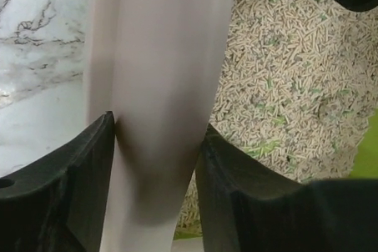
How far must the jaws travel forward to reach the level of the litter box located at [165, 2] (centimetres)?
I'd say 0.5 centimetres.
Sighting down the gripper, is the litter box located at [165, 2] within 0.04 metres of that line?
No
